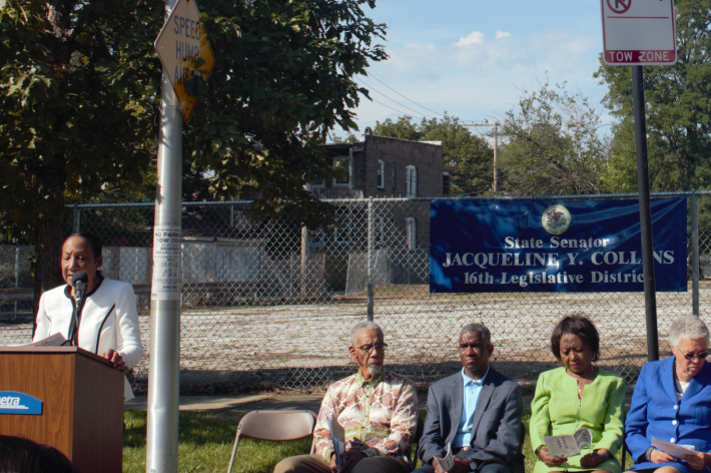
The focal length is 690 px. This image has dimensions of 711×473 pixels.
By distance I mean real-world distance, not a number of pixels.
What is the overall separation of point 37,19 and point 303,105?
8.04 feet

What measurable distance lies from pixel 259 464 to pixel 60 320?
214cm

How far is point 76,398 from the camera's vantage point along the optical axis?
315 centimetres

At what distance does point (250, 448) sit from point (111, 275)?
1694 centimetres

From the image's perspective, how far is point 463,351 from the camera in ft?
14.2

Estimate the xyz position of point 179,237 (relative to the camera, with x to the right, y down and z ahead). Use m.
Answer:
(-1.03, 0.00, 4.01)

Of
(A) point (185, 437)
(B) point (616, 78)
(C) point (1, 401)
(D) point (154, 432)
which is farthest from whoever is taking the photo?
(B) point (616, 78)

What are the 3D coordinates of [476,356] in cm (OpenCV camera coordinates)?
(75, 75, 429)

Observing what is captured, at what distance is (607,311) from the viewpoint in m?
18.8

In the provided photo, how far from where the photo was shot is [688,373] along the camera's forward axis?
397cm

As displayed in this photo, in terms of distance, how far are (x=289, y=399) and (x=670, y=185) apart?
33.7 m

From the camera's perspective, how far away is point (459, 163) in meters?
62.5

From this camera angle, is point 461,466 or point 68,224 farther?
point 68,224

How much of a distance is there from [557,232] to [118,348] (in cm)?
473

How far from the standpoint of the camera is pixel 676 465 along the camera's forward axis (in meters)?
3.75

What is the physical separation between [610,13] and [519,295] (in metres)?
23.6

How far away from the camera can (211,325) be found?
17.2 m

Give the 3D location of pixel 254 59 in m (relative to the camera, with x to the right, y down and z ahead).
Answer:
(-0.88, -1.55, 6.02)

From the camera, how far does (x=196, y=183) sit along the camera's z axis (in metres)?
30.9

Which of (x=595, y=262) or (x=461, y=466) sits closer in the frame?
(x=461, y=466)

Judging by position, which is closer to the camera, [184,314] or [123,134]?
[123,134]

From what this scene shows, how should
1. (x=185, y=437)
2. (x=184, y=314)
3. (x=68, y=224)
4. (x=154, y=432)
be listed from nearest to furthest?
(x=154, y=432)
(x=185, y=437)
(x=68, y=224)
(x=184, y=314)

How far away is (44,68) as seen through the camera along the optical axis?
5277 millimetres
